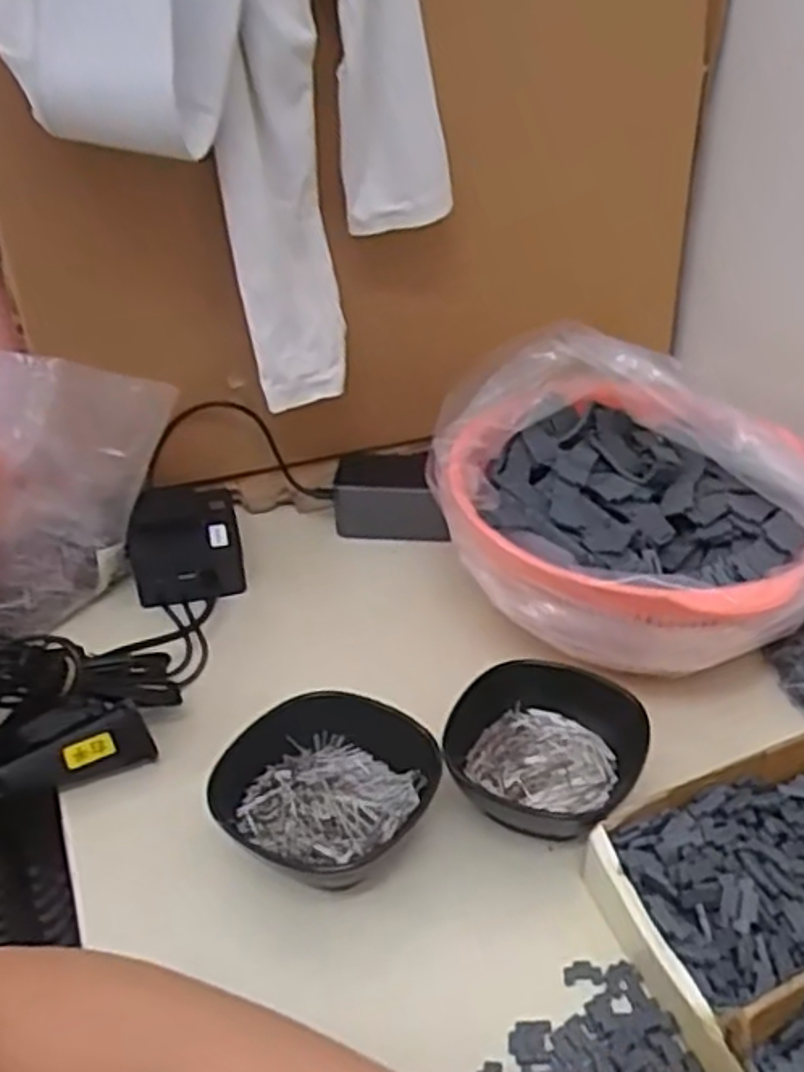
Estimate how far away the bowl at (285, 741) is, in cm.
49.7
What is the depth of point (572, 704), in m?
0.51
